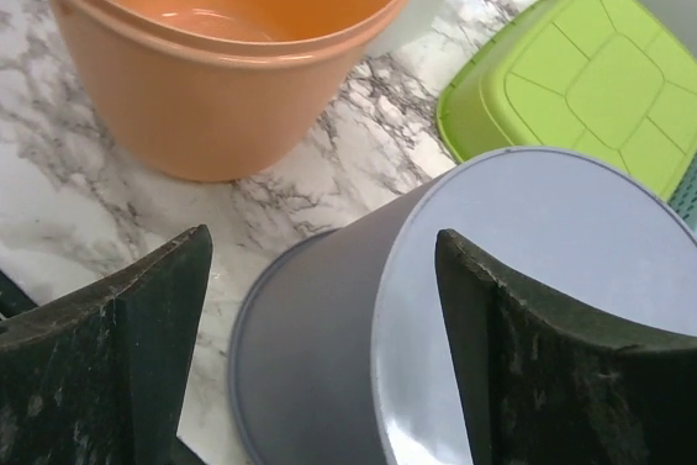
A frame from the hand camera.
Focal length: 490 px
Q1. How far must I translate sideways so my jaws align with the orange container at (218, 5)?
(a) right by 0.118 metres
(b) left by 0.118 metres
A1. b

Q2. How far must the end effector move forward until its tips are level with the orange container at (218, 5)?
(a) 0.117 metres
(b) 0.212 metres
(c) 0.382 metres
A2. c

